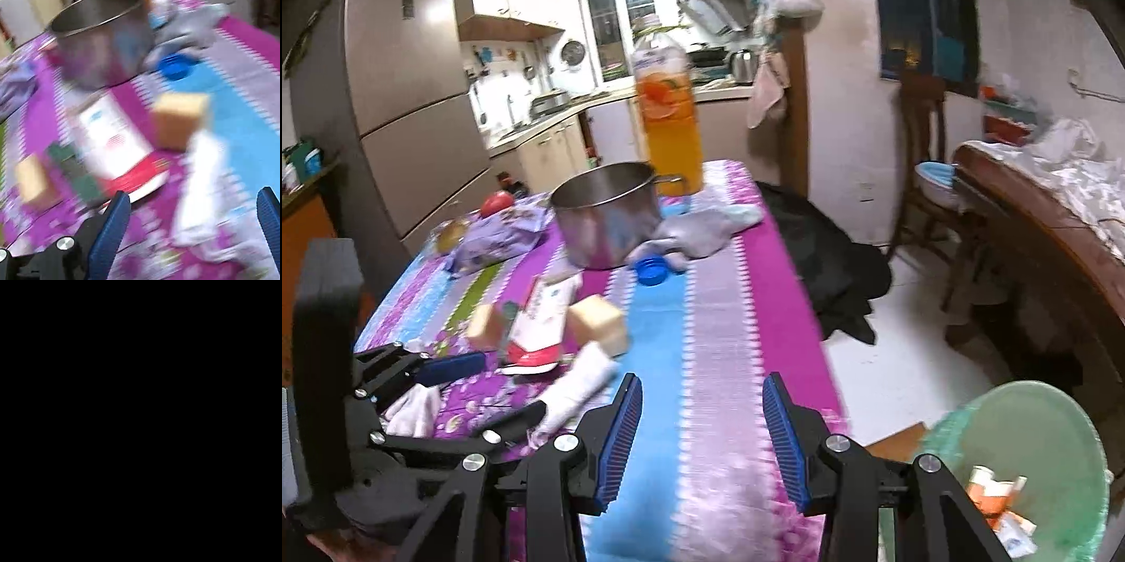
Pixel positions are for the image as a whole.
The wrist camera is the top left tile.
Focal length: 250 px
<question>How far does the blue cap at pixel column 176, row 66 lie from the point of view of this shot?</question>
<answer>About 283 mm from the camera.</answer>
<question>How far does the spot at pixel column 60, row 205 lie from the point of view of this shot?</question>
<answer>About 221 mm from the camera.</answer>
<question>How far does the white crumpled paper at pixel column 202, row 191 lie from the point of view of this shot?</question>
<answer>About 163 mm from the camera.</answer>
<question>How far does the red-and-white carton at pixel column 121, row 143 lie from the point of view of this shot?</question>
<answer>About 221 mm from the camera.</answer>
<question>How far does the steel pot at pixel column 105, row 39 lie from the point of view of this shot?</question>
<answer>About 257 mm from the camera.</answer>
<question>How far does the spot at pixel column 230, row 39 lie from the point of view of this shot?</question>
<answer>About 307 mm from the camera.</answer>
